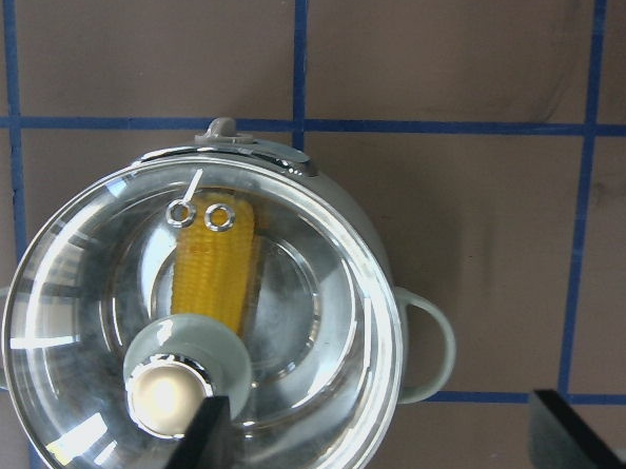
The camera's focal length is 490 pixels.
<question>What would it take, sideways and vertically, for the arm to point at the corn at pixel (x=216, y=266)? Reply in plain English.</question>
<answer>Pointing the fingers straight at the corn at pixel (x=216, y=266) calls for a shift of 9.4 cm left and 1.4 cm up.</answer>
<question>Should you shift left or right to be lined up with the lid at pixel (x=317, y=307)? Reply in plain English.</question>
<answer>To bring the tool in line with the lid at pixel (x=317, y=307), nudge it left.</answer>
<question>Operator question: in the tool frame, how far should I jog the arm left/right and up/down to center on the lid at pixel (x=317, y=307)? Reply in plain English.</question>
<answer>The in-plane displacement from the gripper axis to the lid at pixel (x=317, y=307) amounts to 3.0 cm left and 2.9 cm down.</answer>
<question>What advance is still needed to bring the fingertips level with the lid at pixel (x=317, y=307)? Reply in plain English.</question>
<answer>In the pointing direction, the distance still to close between the jaws and the lid at pixel (x=317, y=307) is 22.3 cm.</answer>
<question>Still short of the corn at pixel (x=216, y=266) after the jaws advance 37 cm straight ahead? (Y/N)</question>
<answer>N</answer>
